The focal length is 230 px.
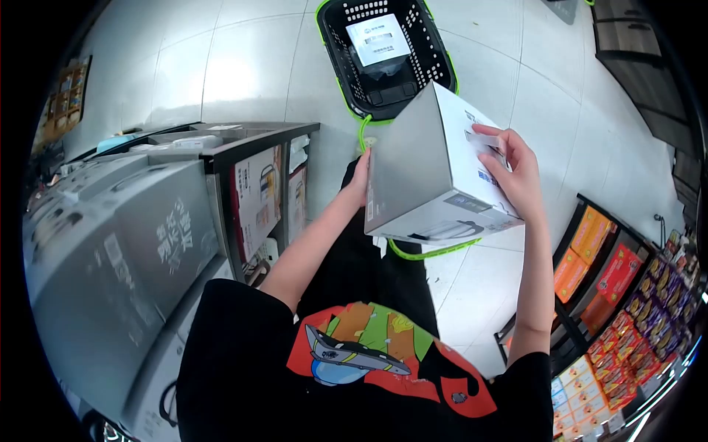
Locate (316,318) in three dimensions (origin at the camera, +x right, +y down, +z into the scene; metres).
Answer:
(-0.069, 0.115, 0.267)

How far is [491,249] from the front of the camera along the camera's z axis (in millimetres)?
1397

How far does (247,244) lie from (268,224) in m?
0.140

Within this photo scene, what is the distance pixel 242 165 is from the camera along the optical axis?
0.433m

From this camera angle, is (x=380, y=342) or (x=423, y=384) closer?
(x=423, y=384)

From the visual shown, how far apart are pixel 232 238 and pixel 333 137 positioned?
2.711 ft

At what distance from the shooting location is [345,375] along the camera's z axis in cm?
18.2

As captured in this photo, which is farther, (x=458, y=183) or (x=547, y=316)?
(x=547, y=316)

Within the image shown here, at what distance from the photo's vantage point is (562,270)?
1294mm

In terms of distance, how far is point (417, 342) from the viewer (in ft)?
0.939

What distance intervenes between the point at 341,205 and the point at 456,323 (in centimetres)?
192.1

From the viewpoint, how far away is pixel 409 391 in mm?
181

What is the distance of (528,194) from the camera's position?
0.718ft

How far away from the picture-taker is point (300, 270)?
33.2cm

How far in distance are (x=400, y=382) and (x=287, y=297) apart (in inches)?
7.98

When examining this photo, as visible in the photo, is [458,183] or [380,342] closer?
[458,183]

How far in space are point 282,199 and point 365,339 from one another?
0.617m

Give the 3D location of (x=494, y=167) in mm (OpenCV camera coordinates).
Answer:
(152, -75, 241)

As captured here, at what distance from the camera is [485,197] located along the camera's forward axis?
237 mm

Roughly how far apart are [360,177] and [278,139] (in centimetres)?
35.5

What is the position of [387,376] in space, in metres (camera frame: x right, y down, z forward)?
(0.017, 0.149, 0.192)
